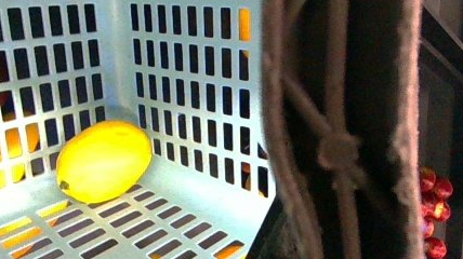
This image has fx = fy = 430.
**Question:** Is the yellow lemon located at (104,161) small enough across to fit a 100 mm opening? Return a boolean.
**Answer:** True

